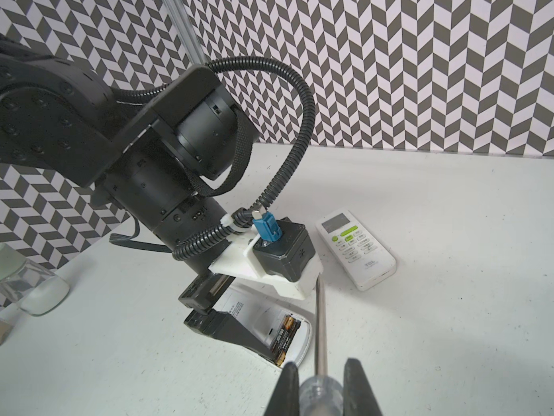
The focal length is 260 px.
From the camera's angle, does the remote control head right if it's pushed away from the small bottle at (x=30, y=285)? -> yes
If the small bottle at (x=30, y=285) drifted to the right in the image, would it gain clearance from the remote control? -> no
